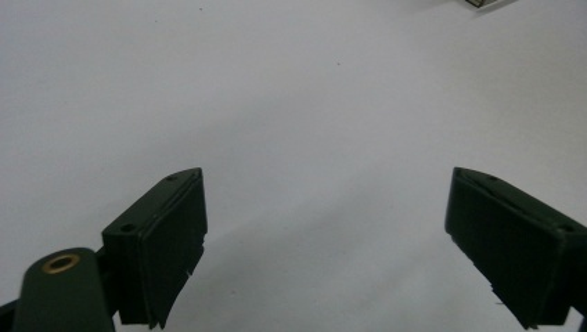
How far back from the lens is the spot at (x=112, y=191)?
134 mm
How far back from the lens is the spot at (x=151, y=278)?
66 mm
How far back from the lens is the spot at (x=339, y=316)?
115 mm
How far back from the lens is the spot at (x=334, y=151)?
158 mm
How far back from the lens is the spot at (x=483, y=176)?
85 mm
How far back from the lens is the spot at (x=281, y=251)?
127 mm
